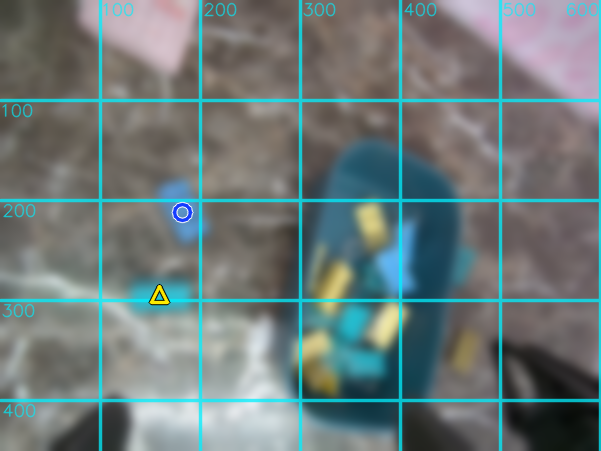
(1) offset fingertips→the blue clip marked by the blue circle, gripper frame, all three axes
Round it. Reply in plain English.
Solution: That's 7 centimeters left, 0 centimeters up and 17 centimeters forward.
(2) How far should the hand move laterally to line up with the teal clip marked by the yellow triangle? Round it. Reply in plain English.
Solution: 9 centimeters left.
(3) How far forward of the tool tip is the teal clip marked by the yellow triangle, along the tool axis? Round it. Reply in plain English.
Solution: Still 14 centimeters.
